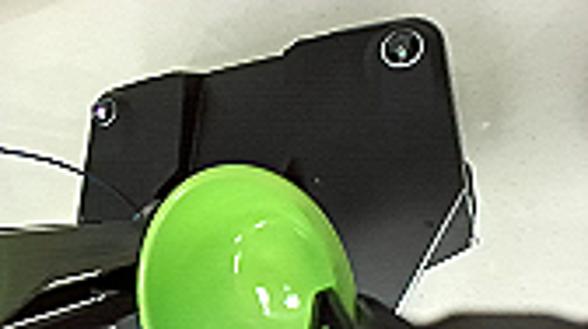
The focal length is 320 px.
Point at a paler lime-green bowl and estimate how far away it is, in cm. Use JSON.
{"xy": [243, 253], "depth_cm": 18.6}
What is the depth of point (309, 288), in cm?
16.8
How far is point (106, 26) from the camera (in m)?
1.029
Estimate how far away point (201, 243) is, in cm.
17.8
